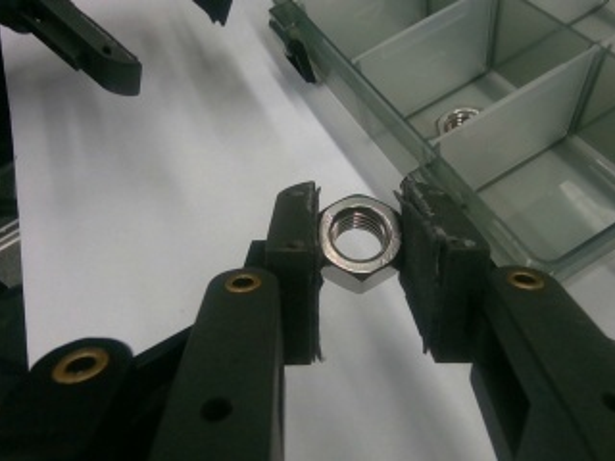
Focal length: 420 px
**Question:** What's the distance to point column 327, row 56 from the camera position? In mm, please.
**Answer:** Somewhere near 167 millimeters.

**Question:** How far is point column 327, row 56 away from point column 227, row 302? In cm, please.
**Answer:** Roughly 13.0 centimeters.

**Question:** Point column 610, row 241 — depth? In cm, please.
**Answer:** Roughly 9.6 centimeters.

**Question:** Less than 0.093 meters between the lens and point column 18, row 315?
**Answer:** Nope.

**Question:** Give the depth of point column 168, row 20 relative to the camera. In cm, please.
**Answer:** 28.5 centimeters or so.

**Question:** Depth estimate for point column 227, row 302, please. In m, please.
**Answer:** Maybe 0.068 meters.

